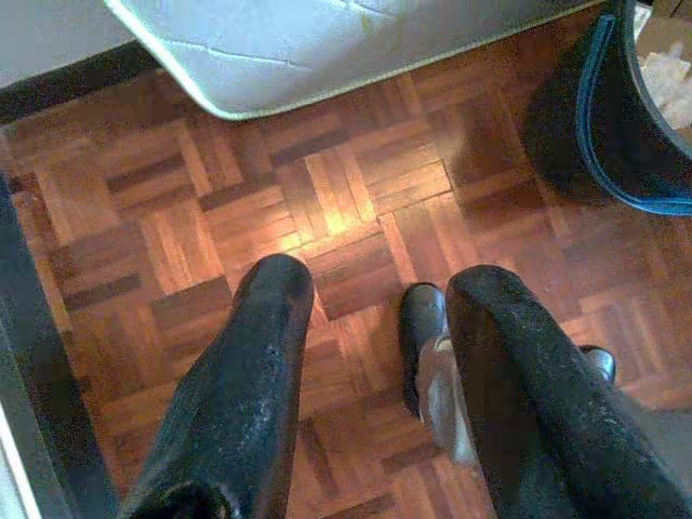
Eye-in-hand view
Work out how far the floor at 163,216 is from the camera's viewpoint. About 26.3 in from the camera.
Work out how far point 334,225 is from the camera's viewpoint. About 25.9 in from the camera.
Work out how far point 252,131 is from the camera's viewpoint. About 26.2 in from the camera.
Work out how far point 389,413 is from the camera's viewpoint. About 25.7 in from the camera.
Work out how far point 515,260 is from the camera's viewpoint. About 25.8 in from the camera.
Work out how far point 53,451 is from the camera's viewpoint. About 23.8 in from the camera.
